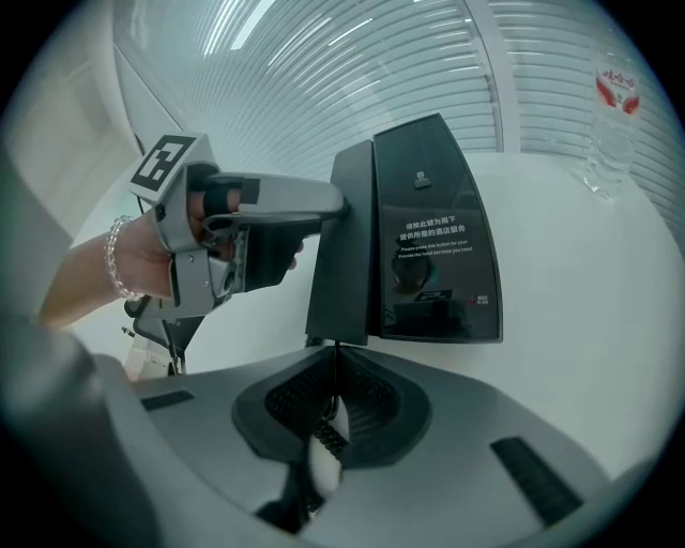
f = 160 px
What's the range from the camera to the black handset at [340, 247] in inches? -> ~5.0 in
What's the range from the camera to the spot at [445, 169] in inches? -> ~3.6 in
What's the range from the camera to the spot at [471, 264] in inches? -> ~3.0 in
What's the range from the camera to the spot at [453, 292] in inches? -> ~3.1 in
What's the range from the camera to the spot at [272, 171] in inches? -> ~21.3 in
